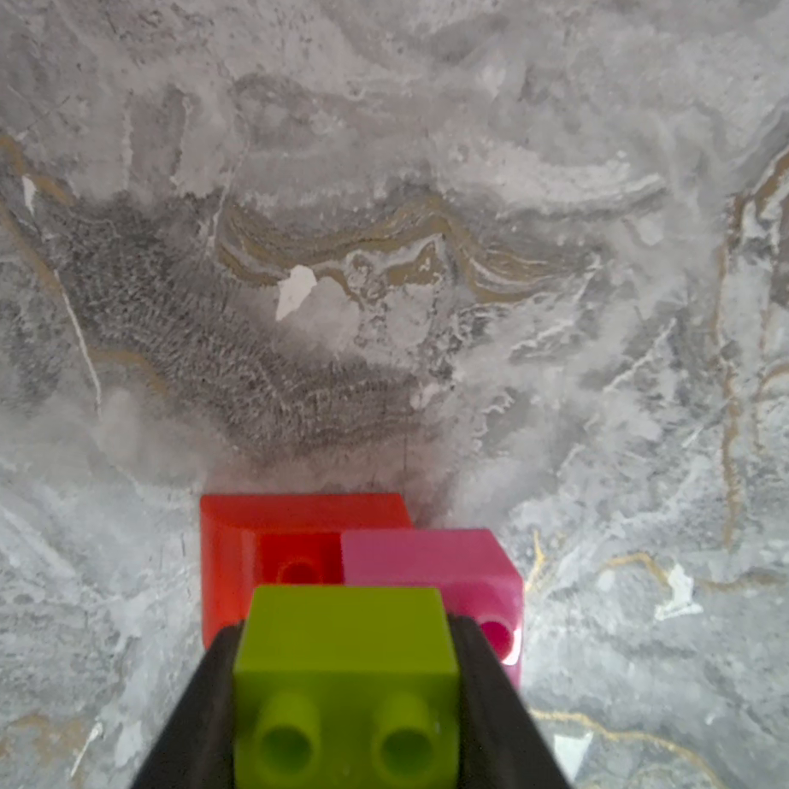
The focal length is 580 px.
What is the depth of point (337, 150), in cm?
12.6
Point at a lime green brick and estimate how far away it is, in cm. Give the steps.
Pixel: (345, 665)
Opposite edges: (235, 703), (459, 703)
Span in the image = 459 - 235 = 224 px
True span ≈ 2.9 cm
Distance = focal length × true span / span in the image = 580 × 2.9 / 224 = 7.5 cm
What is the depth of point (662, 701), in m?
0.14
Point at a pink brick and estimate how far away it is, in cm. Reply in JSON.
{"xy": [493, 597], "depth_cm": 10.0}
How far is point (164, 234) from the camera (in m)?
0.13
